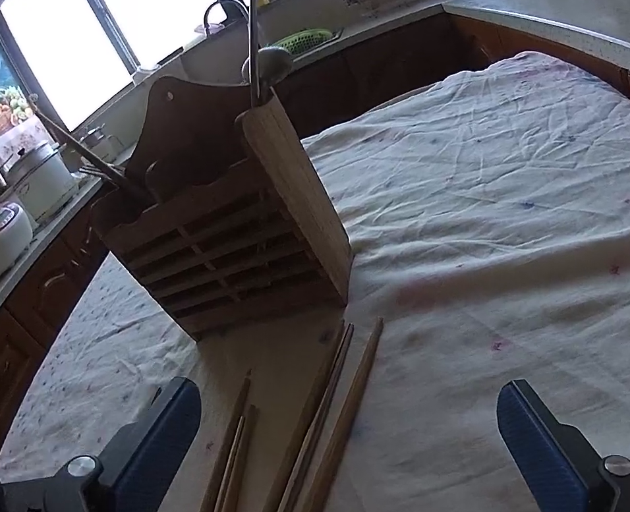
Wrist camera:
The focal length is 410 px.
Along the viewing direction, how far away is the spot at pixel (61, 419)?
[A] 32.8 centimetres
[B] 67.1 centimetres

A

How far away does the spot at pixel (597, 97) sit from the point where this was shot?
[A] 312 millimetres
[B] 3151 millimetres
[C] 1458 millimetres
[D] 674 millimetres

A

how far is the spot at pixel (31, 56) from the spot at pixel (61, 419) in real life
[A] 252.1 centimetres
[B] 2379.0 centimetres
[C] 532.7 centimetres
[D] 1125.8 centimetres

A

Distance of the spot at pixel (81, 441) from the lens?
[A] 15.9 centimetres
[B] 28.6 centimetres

B

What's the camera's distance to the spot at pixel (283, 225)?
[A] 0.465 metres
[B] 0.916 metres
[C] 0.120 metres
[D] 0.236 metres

D

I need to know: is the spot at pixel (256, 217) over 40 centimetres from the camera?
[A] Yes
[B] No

B

